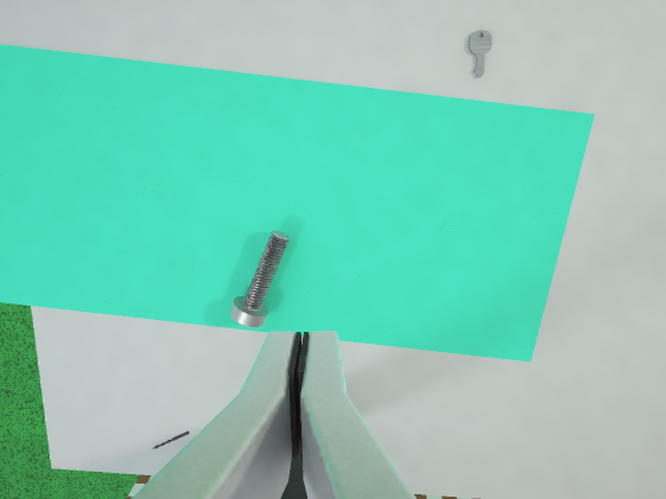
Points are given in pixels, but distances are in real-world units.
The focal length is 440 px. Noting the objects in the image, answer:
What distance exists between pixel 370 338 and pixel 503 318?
0.143 metres

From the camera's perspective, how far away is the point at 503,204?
0.437m

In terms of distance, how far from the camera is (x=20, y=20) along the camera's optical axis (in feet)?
1.319

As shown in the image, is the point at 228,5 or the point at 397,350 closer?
the point at 228,5

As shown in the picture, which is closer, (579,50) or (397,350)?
(579,50)

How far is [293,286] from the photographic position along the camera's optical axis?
0.468 meters

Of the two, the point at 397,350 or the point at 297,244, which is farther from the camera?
the point at 397,350

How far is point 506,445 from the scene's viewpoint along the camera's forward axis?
519 millimetres

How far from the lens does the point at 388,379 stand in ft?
1.635

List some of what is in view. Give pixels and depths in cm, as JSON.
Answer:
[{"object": "bolt", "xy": [252, 304], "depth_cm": 44.6}, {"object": "key", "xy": [480, 49], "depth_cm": 39.5}]

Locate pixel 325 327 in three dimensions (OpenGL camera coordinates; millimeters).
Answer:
(-8, -85, -481)

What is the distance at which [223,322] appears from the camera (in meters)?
0.483

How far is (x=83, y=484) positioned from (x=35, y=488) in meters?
0.168

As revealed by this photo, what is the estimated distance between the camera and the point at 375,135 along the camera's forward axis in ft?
1.382

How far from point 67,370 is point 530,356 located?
1.696 ft

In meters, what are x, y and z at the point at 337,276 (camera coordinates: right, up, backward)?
(0.005, -0.029, -0.464)

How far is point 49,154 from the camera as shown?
0.436m

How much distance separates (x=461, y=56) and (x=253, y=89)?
194 mm
